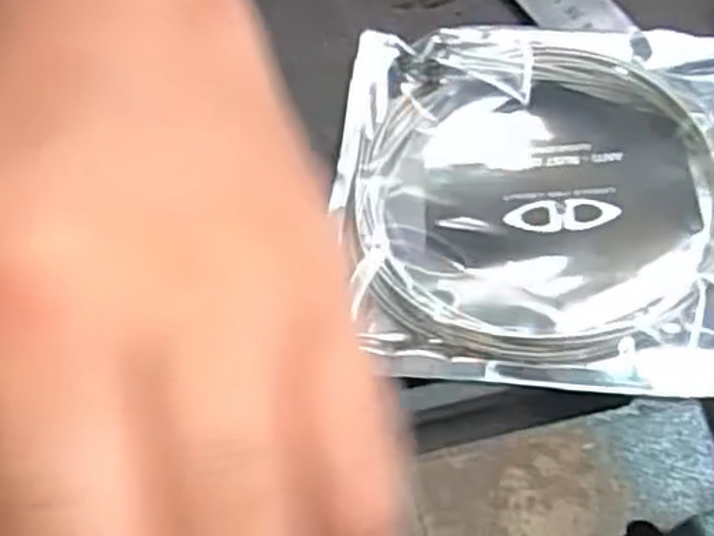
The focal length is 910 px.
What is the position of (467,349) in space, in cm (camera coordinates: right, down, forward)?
(3.4, 2.5, 27.7)

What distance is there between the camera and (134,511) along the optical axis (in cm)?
12.7

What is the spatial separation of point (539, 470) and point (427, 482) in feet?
0.099

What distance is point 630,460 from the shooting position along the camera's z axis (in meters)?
0.237

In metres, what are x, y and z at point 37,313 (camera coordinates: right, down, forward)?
(-0.044, 0.007, 0.134)

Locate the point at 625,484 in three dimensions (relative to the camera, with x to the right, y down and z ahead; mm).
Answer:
(71, 58, 233)

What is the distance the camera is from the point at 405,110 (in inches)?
13.72

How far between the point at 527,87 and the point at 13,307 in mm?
251

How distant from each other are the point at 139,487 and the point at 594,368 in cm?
17.4

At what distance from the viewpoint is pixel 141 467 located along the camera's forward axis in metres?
0.128

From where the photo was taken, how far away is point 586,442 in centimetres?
23.8

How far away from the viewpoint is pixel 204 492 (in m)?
0.129

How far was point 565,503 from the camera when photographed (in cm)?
23.1

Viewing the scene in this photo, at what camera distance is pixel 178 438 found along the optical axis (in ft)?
0.425

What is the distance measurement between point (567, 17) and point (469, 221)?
0.110m

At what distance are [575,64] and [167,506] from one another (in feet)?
0.880

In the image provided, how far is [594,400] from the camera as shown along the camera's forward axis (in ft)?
0.862
